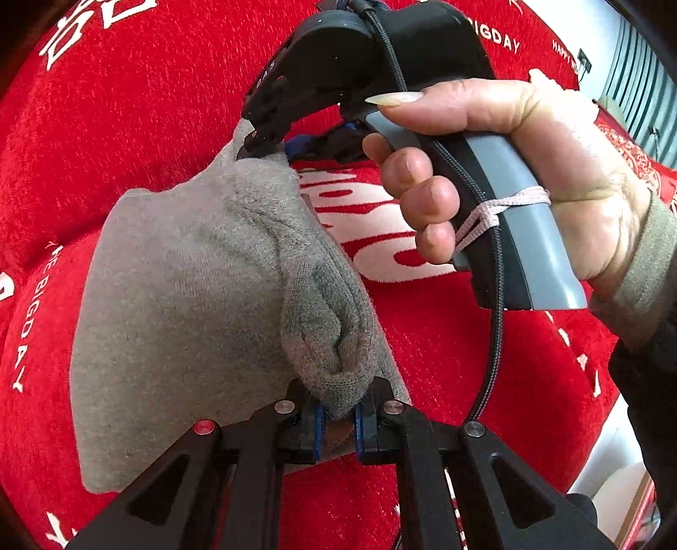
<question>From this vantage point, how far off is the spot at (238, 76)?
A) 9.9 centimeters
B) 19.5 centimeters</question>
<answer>B</answer>
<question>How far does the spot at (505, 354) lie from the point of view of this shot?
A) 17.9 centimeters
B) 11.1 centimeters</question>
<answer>A</answer>
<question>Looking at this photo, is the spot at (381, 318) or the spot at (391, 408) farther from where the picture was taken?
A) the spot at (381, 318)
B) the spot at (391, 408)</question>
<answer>A</answer>
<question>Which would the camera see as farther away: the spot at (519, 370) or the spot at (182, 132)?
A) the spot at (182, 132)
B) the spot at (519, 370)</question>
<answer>A</answer>
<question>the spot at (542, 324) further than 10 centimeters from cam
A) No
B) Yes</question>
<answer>B</answer>
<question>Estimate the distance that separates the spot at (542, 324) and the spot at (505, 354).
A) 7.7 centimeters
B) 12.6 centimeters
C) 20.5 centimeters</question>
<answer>A</answer>
